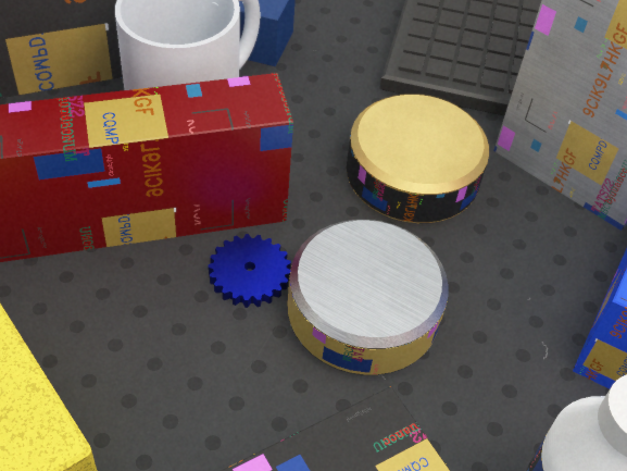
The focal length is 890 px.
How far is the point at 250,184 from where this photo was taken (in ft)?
1.662

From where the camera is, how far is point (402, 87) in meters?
0.614

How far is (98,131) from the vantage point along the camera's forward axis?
18.15 inches

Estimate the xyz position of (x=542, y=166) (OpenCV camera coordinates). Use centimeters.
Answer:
(14.5, -4.3, 56.9)

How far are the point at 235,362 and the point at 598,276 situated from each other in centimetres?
22.1

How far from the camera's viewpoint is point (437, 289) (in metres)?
0.473

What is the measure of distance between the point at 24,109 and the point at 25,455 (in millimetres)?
183

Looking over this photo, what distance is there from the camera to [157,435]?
44.7 centimetres

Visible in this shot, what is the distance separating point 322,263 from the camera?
479mm

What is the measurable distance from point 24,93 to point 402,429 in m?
0.367

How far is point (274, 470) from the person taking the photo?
35.7cm

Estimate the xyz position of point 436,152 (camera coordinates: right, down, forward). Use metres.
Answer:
(0.074, -0.050, 0.538)

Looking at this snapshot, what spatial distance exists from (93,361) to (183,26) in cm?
22.2

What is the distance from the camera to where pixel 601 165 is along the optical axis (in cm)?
53.6
